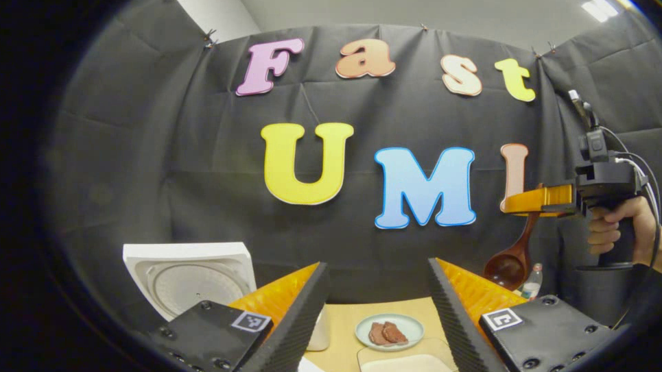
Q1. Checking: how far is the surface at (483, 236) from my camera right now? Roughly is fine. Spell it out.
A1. sixty-nine centimetres

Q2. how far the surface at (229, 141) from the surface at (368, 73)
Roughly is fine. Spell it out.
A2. sixty-six centimetres

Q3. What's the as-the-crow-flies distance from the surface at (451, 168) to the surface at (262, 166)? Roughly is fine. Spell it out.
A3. seventy centimetres

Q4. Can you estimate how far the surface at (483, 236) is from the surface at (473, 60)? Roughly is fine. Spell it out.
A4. ninety-one centimetres

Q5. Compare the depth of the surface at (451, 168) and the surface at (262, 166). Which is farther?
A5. the surface at (262, 166)

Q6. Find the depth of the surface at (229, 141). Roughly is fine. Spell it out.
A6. eighty-four centimetres

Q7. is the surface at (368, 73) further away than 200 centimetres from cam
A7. no

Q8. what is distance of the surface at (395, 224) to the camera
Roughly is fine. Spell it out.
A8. seventy-four centimetres

